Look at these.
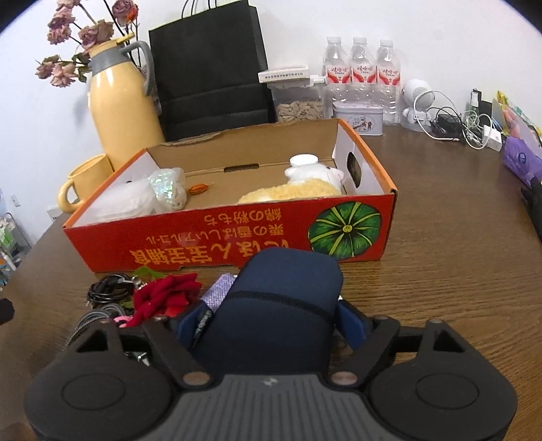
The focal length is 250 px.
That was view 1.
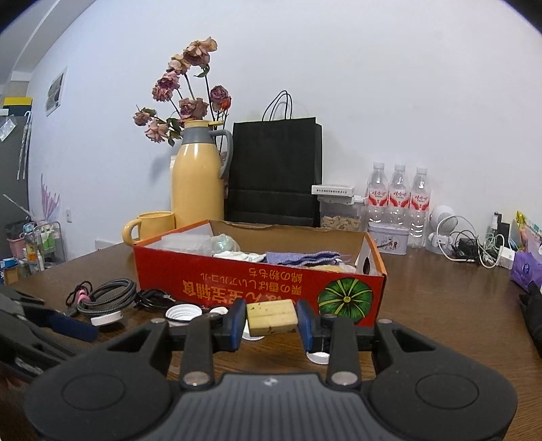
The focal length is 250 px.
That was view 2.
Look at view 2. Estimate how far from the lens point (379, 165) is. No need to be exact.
I'd estimate 62 cm.
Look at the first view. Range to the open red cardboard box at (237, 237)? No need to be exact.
I'd estimate 20 cm.
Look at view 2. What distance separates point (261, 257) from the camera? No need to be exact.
Roughly 37 cm from the viewpoint.
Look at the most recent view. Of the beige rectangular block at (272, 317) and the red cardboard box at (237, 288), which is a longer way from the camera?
Probably the red cardboard box.
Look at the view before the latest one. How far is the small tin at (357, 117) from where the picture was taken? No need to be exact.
45 cm, roughly.
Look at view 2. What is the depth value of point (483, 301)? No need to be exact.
It's roughly 30 cm from the lens.
